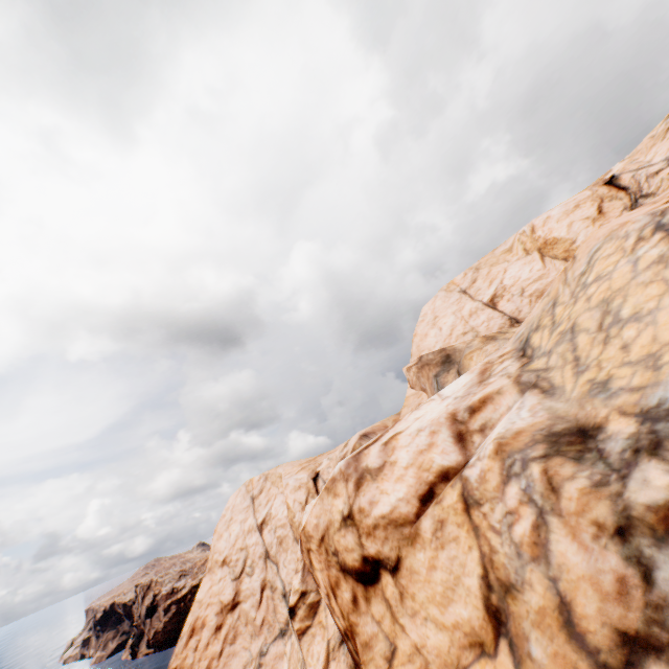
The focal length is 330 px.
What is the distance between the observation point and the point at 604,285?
1027cm

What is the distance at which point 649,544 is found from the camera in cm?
657

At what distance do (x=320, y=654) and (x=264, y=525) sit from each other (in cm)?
2779

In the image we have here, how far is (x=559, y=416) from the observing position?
9508 millimetres

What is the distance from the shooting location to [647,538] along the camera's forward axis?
6.60 meters

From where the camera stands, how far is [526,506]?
8.65 metres

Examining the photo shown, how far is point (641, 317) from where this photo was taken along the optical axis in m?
8.77

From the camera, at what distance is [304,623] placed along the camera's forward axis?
18.2 metres

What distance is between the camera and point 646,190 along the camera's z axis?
2295 cm

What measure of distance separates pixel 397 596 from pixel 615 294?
1195cm

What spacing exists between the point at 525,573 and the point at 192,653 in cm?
4820

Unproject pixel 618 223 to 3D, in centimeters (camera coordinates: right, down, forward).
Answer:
(997, -391, 1175)

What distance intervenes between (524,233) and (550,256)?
4211 mm

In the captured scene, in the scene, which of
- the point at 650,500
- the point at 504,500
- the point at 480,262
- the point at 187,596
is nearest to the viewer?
the point at 650,500

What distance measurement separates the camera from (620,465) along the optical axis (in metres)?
7.49

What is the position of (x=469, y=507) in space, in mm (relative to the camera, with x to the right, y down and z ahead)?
(4050, 5176, 10008)

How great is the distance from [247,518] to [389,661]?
38.6m

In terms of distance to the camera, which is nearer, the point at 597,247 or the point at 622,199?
the point at 597,247

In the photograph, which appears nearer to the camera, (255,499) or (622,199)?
(622,199)

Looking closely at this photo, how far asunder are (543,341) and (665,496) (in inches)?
255

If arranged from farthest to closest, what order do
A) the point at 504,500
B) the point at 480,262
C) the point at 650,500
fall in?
the point at 480,262 → the point at 504,500 → the point at 650,500

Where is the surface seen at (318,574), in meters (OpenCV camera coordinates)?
(-0.71, 10.54, 14.70)
